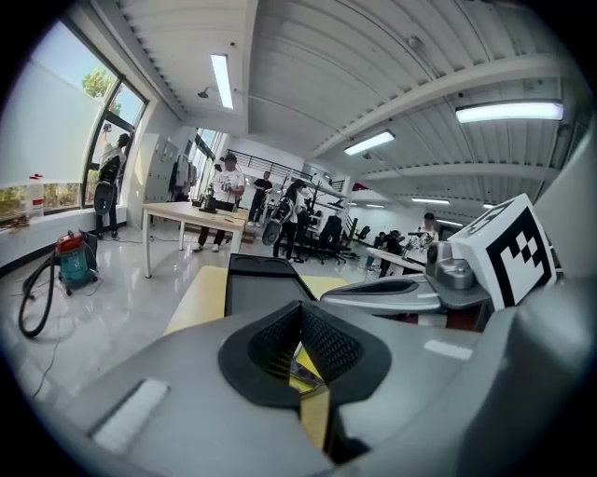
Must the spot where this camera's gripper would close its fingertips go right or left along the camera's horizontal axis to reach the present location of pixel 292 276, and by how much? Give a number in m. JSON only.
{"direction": "left", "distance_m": 0.102}

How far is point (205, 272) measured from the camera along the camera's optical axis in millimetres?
1126

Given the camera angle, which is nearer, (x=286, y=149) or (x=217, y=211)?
(x=217, y=211)

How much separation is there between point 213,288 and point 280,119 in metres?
9.95

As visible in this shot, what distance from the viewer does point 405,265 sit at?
5159 mm

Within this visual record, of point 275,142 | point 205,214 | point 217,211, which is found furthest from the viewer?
point 275,142

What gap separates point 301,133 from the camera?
27.794 ft

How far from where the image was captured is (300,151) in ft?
35.41

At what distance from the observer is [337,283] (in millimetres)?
1749

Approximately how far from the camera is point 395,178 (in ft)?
35.35

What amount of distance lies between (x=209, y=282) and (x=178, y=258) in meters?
5.69

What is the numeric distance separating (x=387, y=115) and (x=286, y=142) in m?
7.94

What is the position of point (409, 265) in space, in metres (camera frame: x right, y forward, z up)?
(4.445, 5.075, -1.281)

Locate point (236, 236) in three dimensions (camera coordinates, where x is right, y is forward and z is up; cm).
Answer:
(-172.1, 340.2, -1.0)

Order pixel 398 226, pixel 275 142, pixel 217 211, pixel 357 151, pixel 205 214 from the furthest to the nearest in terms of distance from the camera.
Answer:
1. pixel 398 226
2. pixel 275 142
3. pixel 357 151
4. pixel 217 211
5. pixel 205 214

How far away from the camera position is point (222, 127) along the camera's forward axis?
7.95 meters

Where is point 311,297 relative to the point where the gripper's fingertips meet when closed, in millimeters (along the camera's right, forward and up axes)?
(43, 819, -378)

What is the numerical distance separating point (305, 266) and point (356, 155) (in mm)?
9059

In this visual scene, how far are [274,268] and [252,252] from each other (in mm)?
7265

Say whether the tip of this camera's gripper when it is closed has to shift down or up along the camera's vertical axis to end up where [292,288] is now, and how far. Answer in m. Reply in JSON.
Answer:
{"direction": "down", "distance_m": 0.337}

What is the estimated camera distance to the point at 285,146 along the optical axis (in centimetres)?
1024.5

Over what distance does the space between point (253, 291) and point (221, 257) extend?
6.41m

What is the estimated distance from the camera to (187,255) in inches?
200.45

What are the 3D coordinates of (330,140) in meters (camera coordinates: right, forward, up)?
(1.801, 8.277, 6.414)

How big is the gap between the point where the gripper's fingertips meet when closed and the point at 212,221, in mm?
3655

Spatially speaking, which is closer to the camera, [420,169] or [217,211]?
[217,211]

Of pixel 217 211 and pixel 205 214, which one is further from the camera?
pixel 217 211
